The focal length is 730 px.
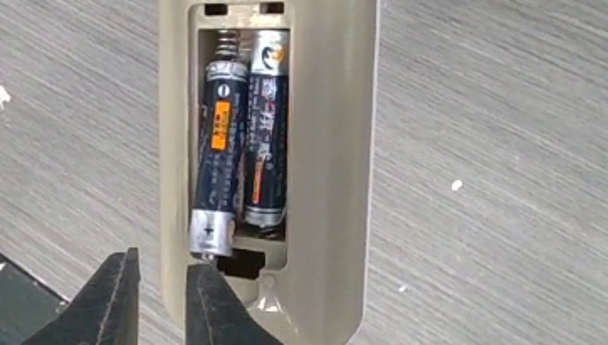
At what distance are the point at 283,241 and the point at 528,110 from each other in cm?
24.2

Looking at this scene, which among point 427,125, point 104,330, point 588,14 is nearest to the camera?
point 104,330

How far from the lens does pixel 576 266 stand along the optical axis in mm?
376

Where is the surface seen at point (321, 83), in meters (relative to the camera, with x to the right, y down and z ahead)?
(0.003, -0.018, 0.149)

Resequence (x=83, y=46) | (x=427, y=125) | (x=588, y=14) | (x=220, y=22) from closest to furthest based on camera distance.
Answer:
1. (x=220, y=22)
2. (x=588, y=14)
3. (x=427, y=125)
4. (x=83, y=46)

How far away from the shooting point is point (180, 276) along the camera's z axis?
0.164 meters

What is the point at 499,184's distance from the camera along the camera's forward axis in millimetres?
378

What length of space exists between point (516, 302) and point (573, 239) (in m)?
0.041

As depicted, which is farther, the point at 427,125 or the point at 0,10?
the point at 0,10

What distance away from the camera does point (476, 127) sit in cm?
37.6

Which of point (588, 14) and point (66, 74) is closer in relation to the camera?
point (588, 14)

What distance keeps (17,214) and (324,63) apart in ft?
1.194

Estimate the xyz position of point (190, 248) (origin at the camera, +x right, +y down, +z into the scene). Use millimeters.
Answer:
(-25, 17, 159)

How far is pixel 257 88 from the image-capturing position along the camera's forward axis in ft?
0.503

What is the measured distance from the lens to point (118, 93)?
42.1 cm

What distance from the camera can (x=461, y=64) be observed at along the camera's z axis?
0.373 m

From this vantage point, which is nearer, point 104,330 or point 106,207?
point 104,330

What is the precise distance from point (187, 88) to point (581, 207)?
10.50 inches

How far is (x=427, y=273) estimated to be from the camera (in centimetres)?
39.4

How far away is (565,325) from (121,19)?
28.6cm

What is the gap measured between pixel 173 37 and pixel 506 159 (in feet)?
0.828

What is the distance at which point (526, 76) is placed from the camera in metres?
0.367

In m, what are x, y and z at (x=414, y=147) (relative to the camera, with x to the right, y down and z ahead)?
(0.053, -0.013, 0.385)
